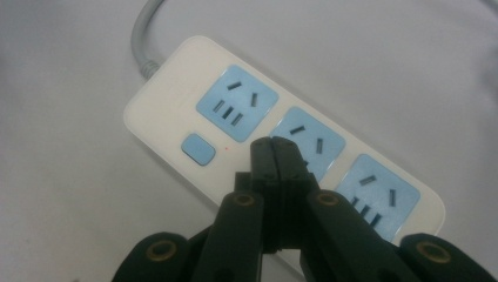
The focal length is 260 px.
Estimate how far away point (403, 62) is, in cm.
16.9
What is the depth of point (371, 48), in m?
0.17
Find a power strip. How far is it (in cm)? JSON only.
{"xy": [176, 118], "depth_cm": 13.9}
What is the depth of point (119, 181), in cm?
16.4
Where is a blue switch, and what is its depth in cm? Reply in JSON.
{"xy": [197, 148], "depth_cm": 13.4}
